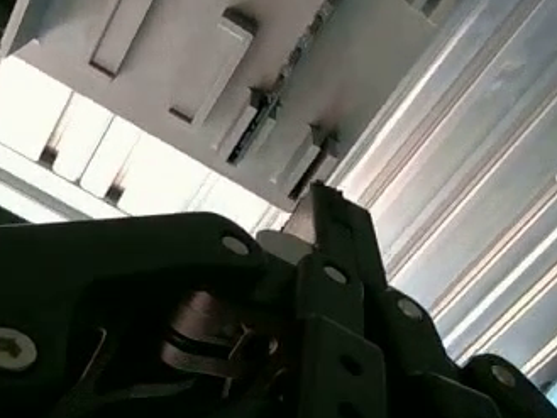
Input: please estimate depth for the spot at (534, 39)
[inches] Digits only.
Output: 13.1
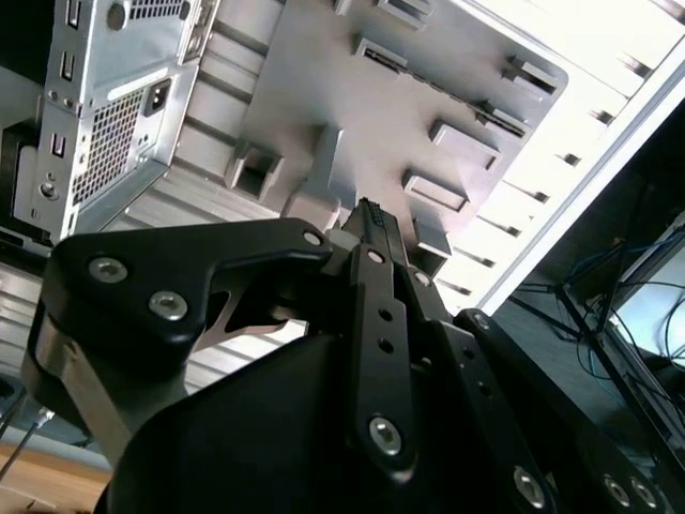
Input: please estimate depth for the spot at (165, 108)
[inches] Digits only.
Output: 13.2
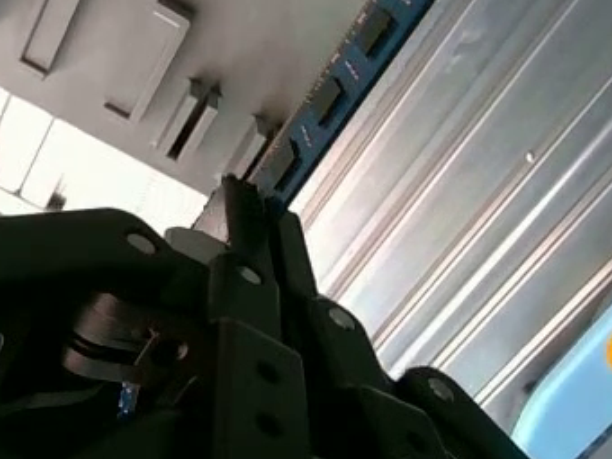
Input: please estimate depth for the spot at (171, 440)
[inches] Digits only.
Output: 3.3
